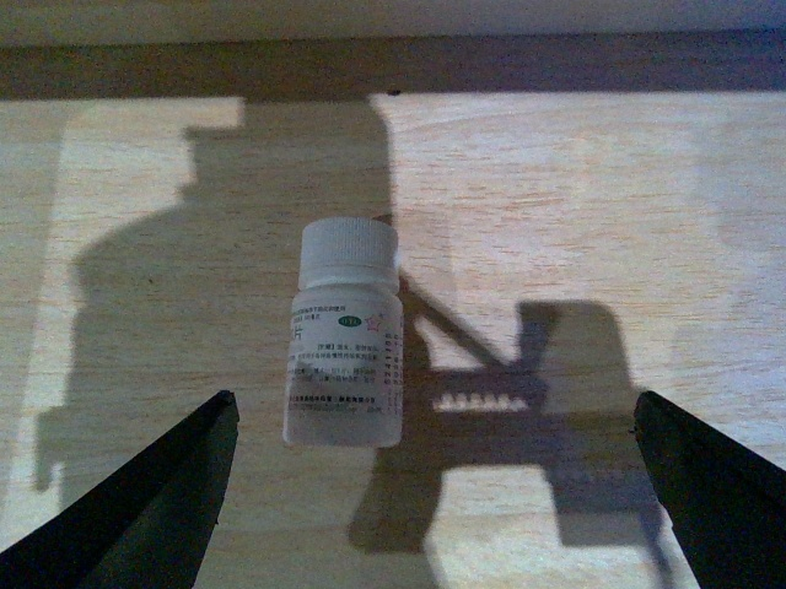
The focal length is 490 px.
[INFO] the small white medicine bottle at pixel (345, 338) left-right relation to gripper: Left
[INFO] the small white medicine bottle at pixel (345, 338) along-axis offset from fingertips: 2.2 cm
